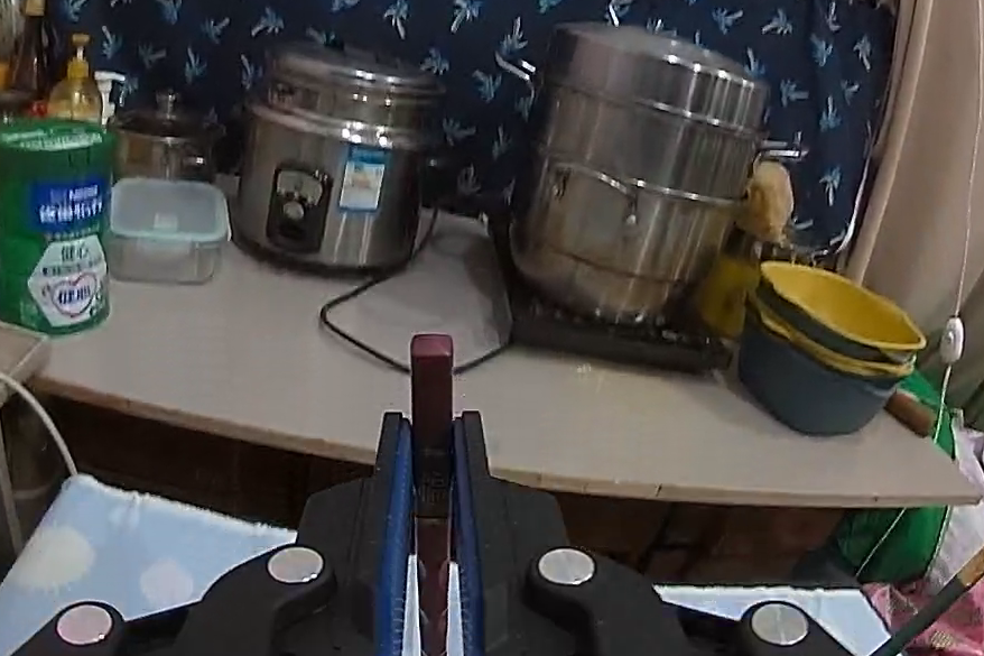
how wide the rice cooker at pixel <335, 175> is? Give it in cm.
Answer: 21.4
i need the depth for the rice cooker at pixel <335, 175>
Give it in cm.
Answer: 77.6
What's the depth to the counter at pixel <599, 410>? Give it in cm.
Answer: 67.6
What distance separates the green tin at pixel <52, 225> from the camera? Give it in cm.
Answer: 53.7
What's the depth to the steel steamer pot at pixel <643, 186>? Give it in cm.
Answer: 69.8
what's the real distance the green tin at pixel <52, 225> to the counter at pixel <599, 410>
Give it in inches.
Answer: 21.7
